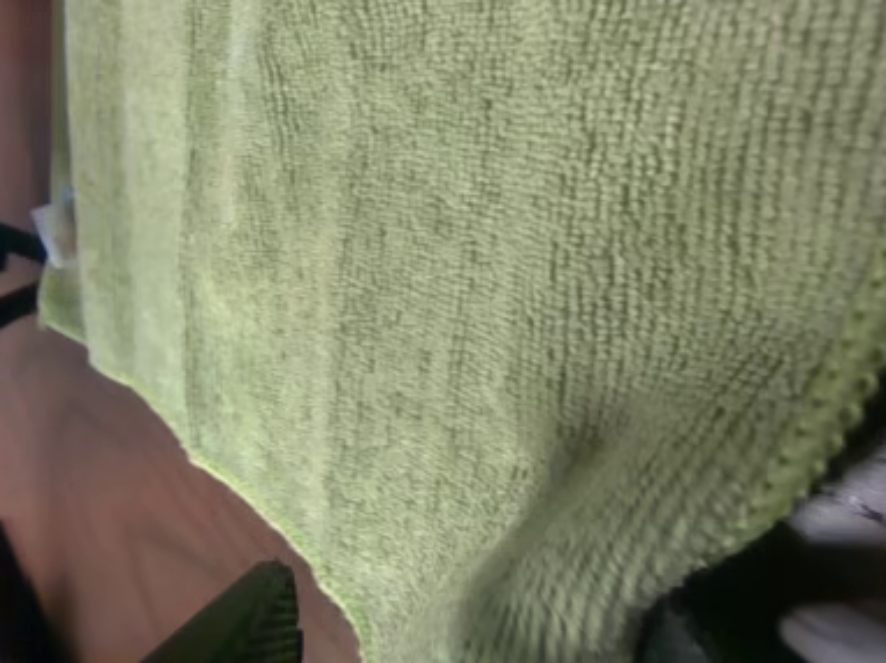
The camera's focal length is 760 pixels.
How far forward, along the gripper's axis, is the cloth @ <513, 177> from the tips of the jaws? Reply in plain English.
Around 0.03 metres to go.
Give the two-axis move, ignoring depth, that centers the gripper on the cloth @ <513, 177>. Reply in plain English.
0.01 metres to the right and 0.05 metres up.
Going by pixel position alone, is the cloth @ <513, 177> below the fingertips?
No.
